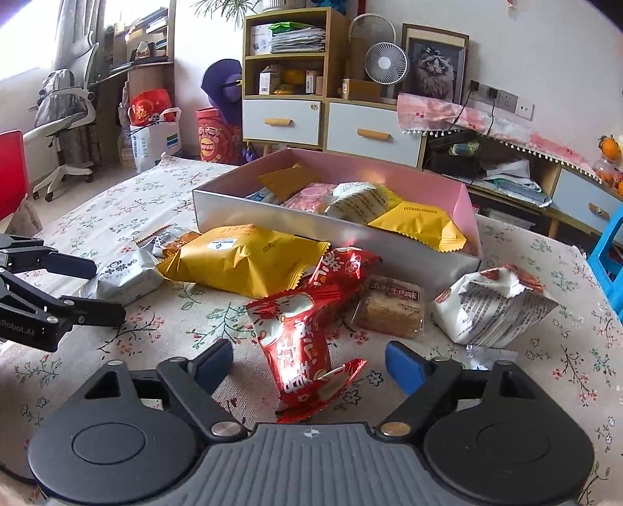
Along the camera's viewing axis, the surface at (386, 155) is 0.987 m out.
Along the camera's viewing axis, the surface at (526, 381) is 0.067 m out.
Along the camera's viewing axis, the surface at (90, 140) is 1.574 m out.
Along the camera's viewing axis, the surface at (441, 472) is 0.040 m out.
Along the camera's viewing axis, the surface at (413, 396) is 0.070 m out.
Along the camera's viewing axis, the surface at (343, 70) is 0.966 m out.
The Euclidean distance from the surface at (526, 381) to the surface at (92, 236) measures 0.401 m.
A string stretched from the surface at (413, 396) to the surface at (386, 155) would measure 1.063 m.
